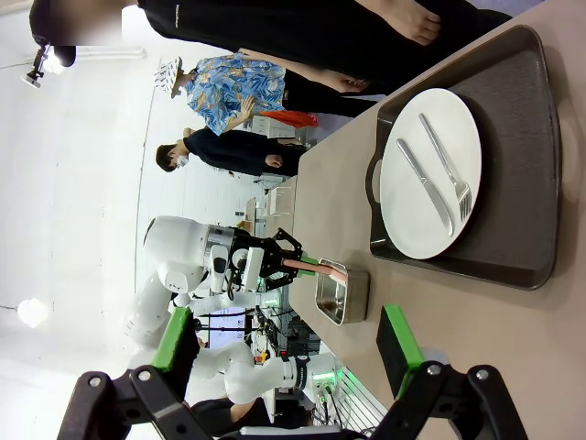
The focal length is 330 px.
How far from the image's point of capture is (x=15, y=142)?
326.5 centimetres

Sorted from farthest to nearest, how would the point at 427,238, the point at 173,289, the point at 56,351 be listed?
the point at 56,351, the point at 173,289, the point at 427,238

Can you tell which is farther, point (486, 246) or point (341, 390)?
point (341, 390)

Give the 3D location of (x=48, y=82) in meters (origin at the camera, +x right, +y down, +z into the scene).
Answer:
(-3.422, -1.996, 3.385)

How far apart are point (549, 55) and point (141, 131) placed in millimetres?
4344

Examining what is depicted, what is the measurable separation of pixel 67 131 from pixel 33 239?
1.496 m

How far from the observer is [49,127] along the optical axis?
344.3cm

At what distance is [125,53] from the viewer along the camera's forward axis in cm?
370.0

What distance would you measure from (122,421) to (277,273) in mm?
624

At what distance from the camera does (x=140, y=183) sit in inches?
151.70

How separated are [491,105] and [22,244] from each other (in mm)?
4926

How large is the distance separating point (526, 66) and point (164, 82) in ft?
6.908

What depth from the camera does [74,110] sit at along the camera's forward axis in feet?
11.630

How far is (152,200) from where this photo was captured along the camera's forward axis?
3.911 meters

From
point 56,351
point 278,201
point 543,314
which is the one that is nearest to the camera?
point 543,314

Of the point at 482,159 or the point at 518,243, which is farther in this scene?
the point at 482,159

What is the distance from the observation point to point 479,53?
35.0 cm

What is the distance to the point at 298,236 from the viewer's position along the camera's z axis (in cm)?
122.1

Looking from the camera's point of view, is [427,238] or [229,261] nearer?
[427,238]

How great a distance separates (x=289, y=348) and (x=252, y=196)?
260.3cm

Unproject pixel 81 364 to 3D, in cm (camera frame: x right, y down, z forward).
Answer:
(-293.8, 190.1, 362.7)

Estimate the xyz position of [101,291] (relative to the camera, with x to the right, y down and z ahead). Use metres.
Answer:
(-2.493, 0.837, 3.731)

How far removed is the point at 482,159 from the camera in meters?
0.352
